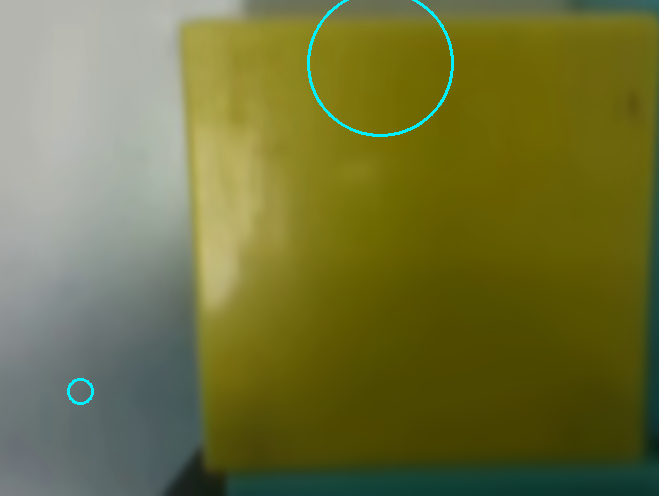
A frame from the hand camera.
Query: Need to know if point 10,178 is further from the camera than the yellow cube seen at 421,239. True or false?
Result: True.
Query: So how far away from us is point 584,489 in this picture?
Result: 9.7 cm.
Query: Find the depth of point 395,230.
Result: 9.3 cm.
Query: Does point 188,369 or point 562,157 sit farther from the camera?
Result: Point 188,369.
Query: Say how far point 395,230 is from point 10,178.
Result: 5.8 cm.
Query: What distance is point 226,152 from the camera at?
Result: 9.1 cm.
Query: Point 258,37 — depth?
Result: 8.9 cm.
